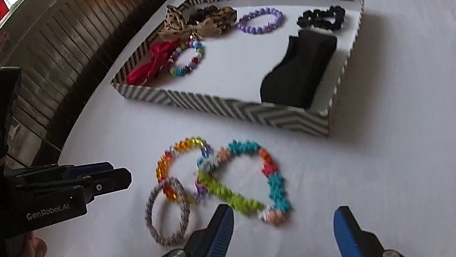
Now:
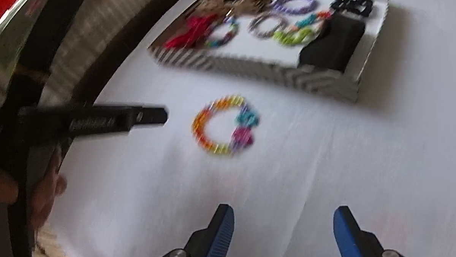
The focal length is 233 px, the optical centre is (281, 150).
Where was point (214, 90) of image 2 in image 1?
[177, 129]
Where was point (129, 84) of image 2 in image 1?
[96, 123]
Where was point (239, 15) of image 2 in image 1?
[203, 37]
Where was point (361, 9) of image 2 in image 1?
[332, 21]
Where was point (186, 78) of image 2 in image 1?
[149, 115]
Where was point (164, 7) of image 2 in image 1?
[133, 31]
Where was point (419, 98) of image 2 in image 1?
[400, 122]
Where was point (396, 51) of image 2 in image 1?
[373, 67]
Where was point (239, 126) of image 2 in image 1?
[202, 171]
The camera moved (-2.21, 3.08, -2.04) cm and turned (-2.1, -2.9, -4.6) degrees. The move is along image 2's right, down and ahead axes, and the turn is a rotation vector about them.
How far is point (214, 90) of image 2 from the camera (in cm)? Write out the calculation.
In image 1: (177, 129)
Lens distortion: too large to triangulate
Depth ≈ 27.0 cm
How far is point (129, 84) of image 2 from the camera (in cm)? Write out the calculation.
In image 1: (96, 123)
Lens distortion: too large to triangulate
Depth ≈ 33.5 cm
